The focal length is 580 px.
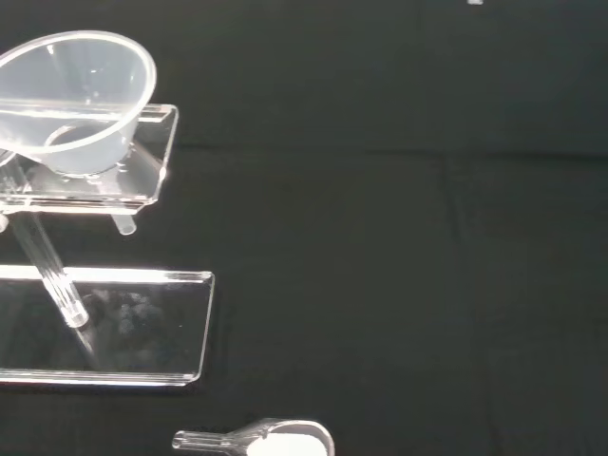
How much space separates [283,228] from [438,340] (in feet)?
0.542

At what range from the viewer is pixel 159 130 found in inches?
12.65

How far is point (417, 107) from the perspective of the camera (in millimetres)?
633

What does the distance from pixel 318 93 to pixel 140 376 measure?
0.366 metres

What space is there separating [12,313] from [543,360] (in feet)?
1.342

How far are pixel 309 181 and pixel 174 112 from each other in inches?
9.45

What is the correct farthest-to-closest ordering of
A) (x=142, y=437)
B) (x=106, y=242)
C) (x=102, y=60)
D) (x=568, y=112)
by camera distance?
(x=568, y=112), (x=106, y=242), (x=142, y=437), (x=102, y=60)

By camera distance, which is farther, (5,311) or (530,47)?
(530,47)

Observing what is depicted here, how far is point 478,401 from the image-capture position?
42.0 centimetres

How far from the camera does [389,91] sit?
651mm

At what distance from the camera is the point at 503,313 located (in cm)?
46.9

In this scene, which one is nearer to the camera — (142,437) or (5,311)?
(142,437)

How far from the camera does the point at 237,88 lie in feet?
2.123

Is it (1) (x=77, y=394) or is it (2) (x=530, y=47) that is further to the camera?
(2) (x=530, y=47)

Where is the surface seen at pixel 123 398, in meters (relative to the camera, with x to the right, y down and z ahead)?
(-0.130, 0.120, 0.415)

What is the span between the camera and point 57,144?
0.290m

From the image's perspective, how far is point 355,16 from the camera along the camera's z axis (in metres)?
0.749

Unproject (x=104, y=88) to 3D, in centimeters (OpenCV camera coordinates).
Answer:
(-10.6, -7.4, 30.8)

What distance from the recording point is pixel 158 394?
16.41 inches

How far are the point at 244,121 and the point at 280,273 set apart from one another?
20.0cm

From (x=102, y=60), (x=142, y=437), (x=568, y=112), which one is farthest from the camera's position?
(x=568, y=112)

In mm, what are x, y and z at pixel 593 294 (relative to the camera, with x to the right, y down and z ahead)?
(236, 54, 483)

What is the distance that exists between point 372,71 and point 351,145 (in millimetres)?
131
